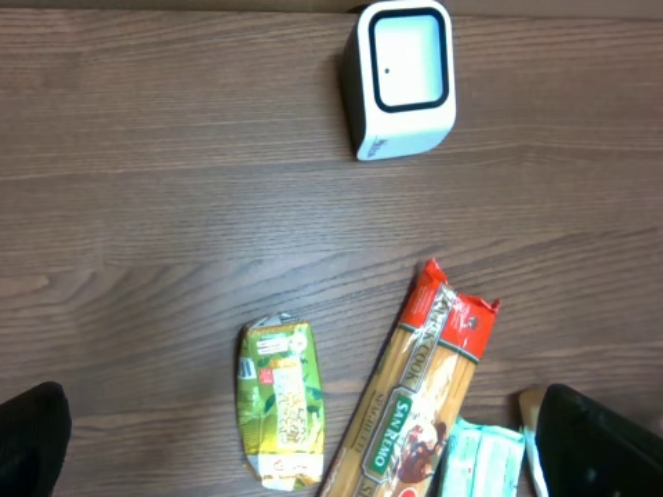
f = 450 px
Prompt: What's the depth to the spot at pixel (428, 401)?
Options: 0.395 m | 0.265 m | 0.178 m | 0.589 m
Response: 0.395 m

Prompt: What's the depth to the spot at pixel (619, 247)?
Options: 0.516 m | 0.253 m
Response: 0.516 m

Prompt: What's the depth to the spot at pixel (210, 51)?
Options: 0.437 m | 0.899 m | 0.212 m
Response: 0.437 m

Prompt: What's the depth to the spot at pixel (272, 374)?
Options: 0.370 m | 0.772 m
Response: 0.370 m

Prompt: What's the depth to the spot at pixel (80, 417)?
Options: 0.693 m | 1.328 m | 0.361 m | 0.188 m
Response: 0.361 m

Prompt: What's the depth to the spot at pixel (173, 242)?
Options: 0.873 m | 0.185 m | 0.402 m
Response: 0.402 m

